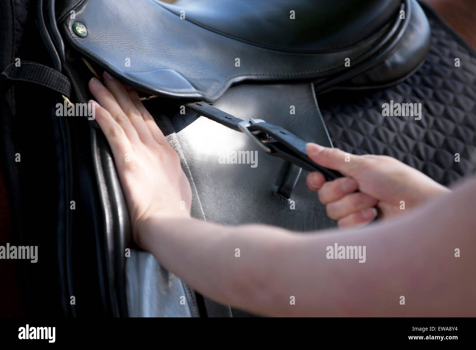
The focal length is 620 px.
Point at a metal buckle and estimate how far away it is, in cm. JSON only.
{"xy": [252, 136], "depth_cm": 64.3}
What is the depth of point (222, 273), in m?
0.478
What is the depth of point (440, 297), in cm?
41.4
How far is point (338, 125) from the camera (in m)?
0.794
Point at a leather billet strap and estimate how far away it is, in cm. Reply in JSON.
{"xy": [266, 137], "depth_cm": 64.9}
